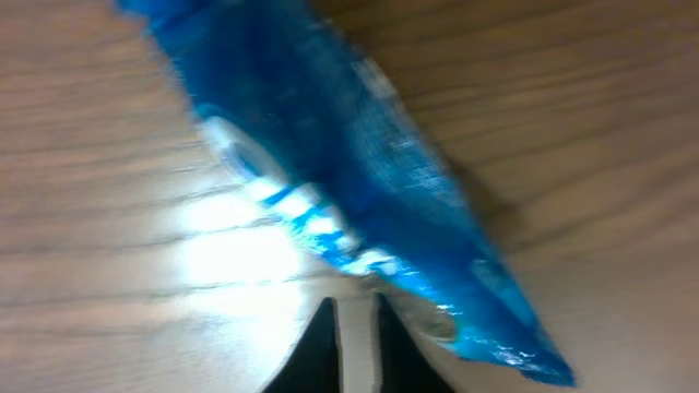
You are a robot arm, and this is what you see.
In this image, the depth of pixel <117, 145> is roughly 0.122 metres.
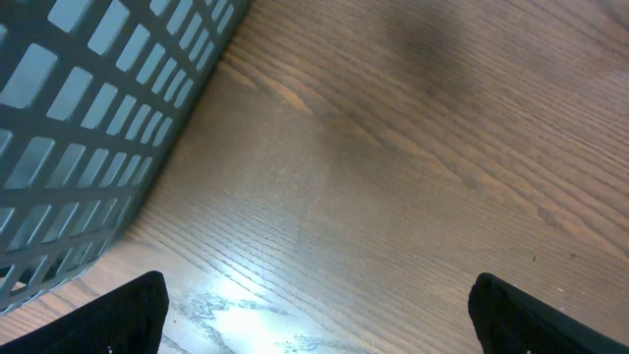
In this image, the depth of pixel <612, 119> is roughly 0.318 metres.
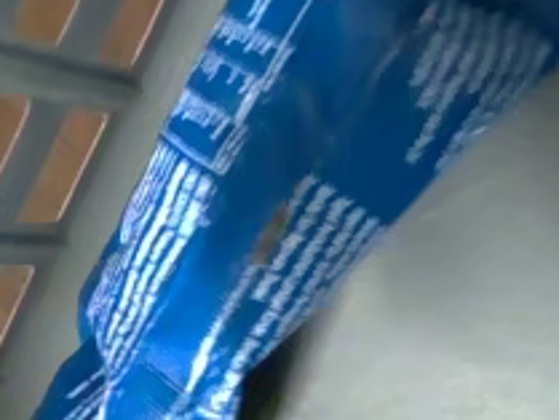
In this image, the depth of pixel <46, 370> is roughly 0.190 metres.
